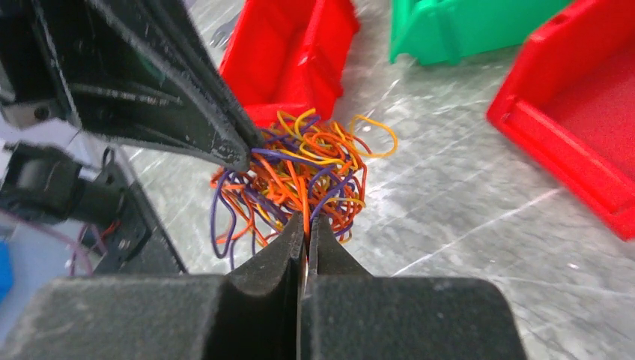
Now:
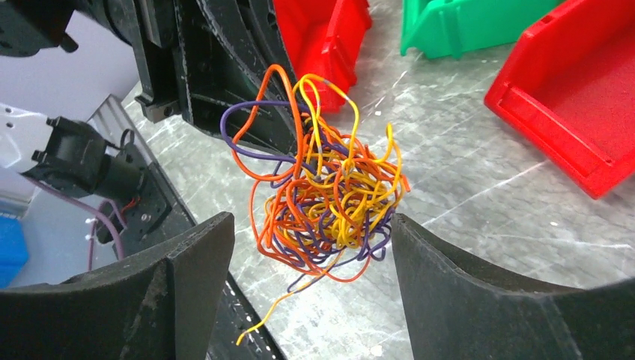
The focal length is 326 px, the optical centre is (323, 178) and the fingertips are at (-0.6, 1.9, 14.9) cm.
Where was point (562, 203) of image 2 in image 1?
[583, 241]
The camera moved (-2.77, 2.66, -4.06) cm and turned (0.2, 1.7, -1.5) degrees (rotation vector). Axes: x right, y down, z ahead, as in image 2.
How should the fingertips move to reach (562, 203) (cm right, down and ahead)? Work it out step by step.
In image 1: (583, 241)
Lens distortion: small
With the camera's turn undone = (583, 241) rotated by (-0.2, -1.7, 1.5) degrees = (566, 247)
Parallax in y = 247 - 203 = 44 px
Pixels from centre = 247 - 178 = 69 px
Depth = (focal length * move down - pixels from centre * move ahead) / parallax = (326 * 2.66 - 69 * (-4.06)) / 44 = (867.16 - (-280.14)) / 44 = 1147.3 / 44 = 26.1 cm
Right of the camera ~ 19.4 cm
Down from the camera ~ 2.0 cm
From the fingertips = (right, down, depth) - fingertips = (19.4, 2.0, 26.1) - (-0.6, 1.9, 14.9) = (20.0, 0.1, 11.2) cm
Between the fingers? no
